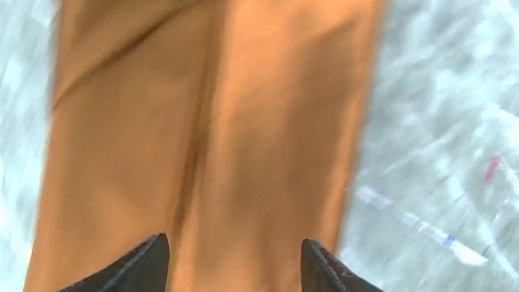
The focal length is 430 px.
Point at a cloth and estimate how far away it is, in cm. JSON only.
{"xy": [209, 104], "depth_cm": 22.9}
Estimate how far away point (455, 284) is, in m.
0.248
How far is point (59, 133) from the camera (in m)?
0.216
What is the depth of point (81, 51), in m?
0.213
